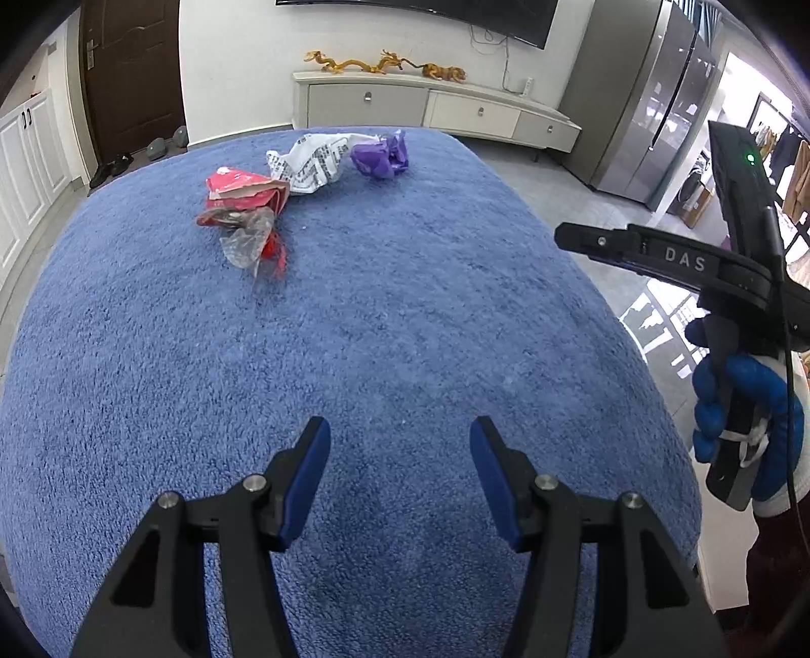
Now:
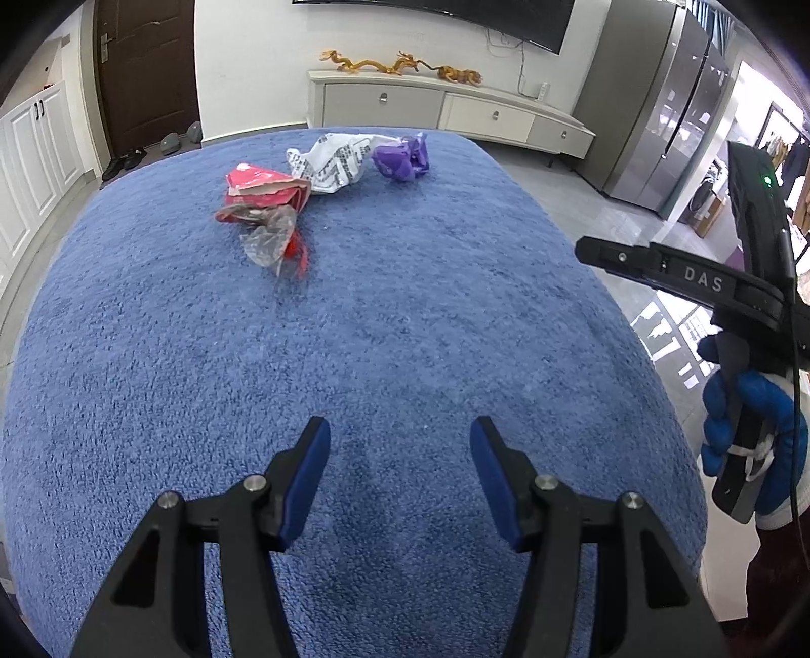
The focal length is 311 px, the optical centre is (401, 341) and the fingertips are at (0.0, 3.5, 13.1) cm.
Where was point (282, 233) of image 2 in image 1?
[259, 235]
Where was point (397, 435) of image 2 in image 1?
[375, 431]
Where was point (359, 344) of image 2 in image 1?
[336, 342]
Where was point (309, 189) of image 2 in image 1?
[287, 190]
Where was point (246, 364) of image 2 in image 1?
[226, 364]
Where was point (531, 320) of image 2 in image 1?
[511, 312]
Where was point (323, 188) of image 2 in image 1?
[302, 189]
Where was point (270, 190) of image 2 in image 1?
[249, 192]
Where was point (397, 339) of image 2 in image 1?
[374, 336]
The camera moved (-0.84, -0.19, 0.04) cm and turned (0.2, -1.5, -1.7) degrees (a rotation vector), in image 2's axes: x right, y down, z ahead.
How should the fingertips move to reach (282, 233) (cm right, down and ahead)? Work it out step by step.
Match in image 1: (259, 235)
Lens distortion: too large to triangulate
Depth by eye ~ 17.5 cm
Right of the camera ~ -7.4 cm
Down from the camera ~ -6.7 cm
Offset = (right, down, depth) - fingertips = (-7.4, -6.7, 17.5) - (0.0, 3.5, 13.1) = (-7.4, -10.2, 4.4) cm
Between the fingers? no
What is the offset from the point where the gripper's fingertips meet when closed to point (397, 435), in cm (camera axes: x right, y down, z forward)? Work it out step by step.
Match in image 1: (375, 431)
Lens distortion: small
With the camera's turn undone = (375, 431) rotated by (-0.2, 1.5, 1.7) degrees = (380, 431)
Shift in x = 380 - 397 = -17 px
Pixels from centre = 380 - 401 = -21 px
Depth = (focal length * move right - pixels from centre * move ahead) / shift = (311 * (-0.84) - (-21) * 0.04) / (-17) = (-261.24 - (-0.84)) / (-17) = -260.4 / (-17) = 15.3 cm
Right of the camera ~ -0.2 cm
Down from the camera ~ 4.8 cm
Offset = (right, down, depth) - fingertips = (-0.2, 4.8, 15.3) - (0.0, 3.5, 13.1) = (-0.2, 1.3, 2.2) cm
Between the fingers? no
